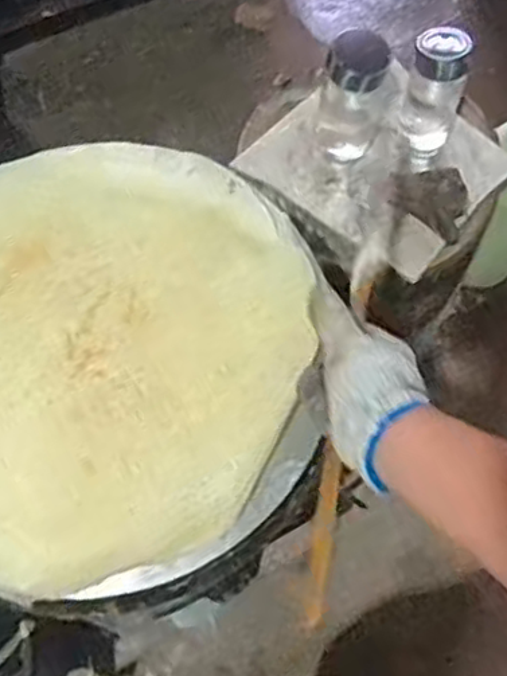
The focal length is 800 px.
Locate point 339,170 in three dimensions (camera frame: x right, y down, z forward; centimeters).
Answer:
(12.2, -23.9, 111.9)

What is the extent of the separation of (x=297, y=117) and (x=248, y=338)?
61.9 cm

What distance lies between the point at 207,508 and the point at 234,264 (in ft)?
0.67

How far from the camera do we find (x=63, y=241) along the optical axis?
700 millimetres

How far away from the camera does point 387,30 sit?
1.95m

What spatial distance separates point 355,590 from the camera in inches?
53.84

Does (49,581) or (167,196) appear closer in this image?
(49,581)

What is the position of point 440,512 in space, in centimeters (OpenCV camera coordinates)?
(10.8, 9.9, 49.0)

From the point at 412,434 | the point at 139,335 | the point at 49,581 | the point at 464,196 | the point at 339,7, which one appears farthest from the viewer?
the point at 339,7

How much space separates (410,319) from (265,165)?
1.058 feet

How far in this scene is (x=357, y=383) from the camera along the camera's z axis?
542mm

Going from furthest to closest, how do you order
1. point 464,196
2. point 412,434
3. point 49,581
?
point 464,196 → point 49,581 → point 412,434

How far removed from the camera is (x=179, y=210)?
2.319ft

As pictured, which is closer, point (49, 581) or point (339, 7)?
point (49, 581)

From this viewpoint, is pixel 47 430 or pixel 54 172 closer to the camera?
pixel 47 430

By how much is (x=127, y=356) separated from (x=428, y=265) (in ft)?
1.86

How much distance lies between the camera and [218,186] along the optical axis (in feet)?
2.37

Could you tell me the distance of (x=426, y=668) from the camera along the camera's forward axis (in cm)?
134.8

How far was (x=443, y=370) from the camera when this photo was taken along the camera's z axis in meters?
1.51

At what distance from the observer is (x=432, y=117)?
1.14 meters

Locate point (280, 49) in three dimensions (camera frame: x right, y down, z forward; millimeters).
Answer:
(70, -739, 1971)

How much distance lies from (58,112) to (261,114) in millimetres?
889

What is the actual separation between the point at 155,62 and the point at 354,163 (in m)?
1.01
